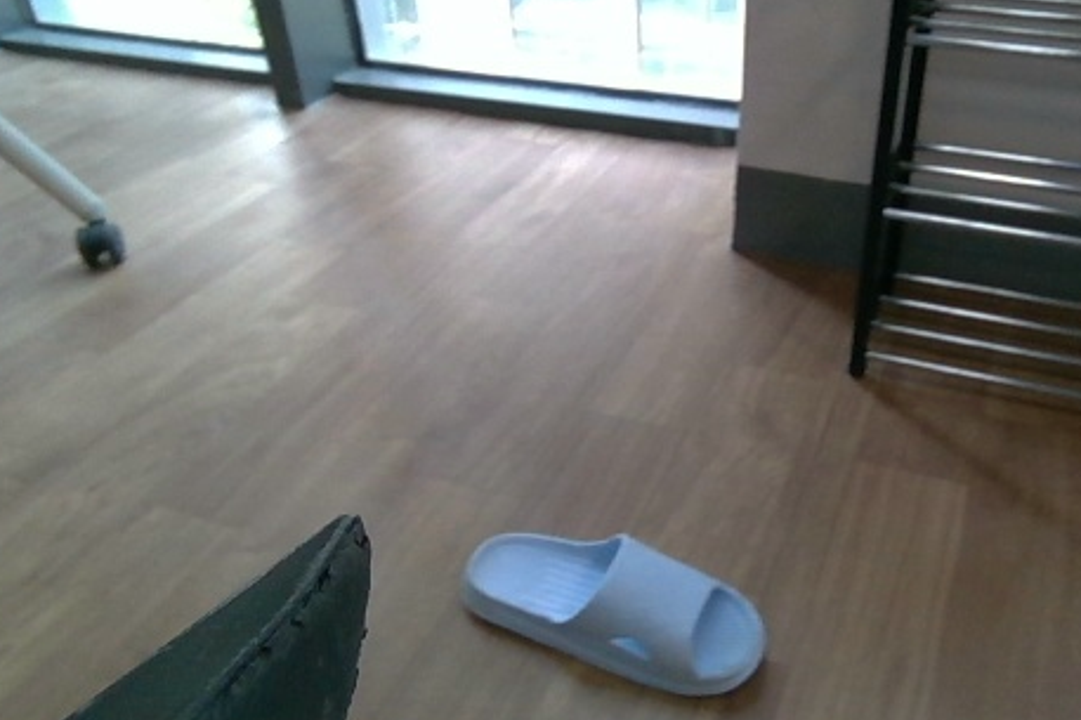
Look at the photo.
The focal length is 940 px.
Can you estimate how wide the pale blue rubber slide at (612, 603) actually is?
92 millimeters
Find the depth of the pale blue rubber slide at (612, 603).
680 millimeters
